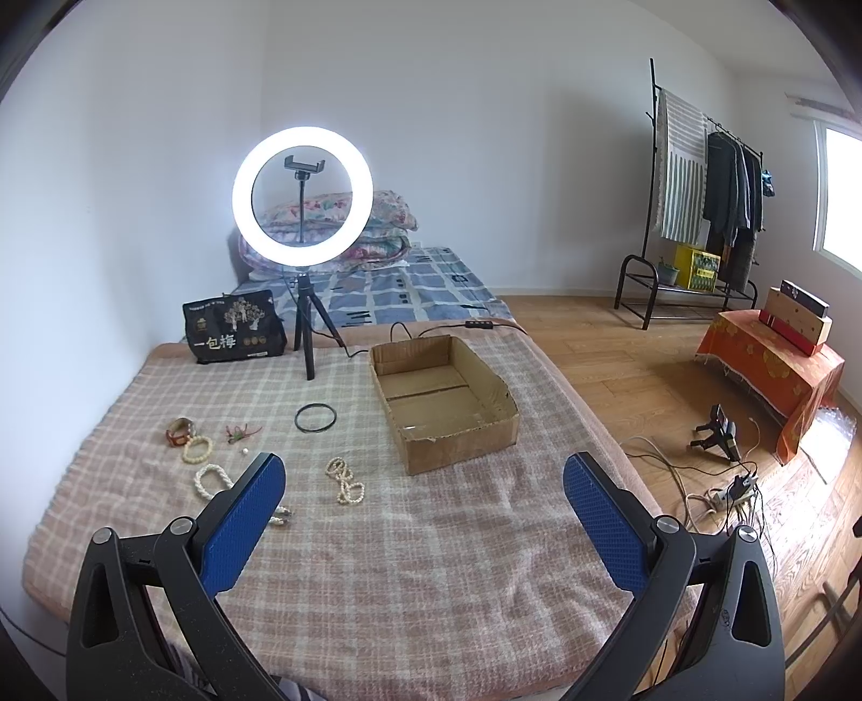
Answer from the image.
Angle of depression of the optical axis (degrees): 28
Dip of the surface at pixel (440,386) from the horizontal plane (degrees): 2
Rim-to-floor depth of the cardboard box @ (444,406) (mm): 57
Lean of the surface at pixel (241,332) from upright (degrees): 13
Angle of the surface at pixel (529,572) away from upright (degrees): 90
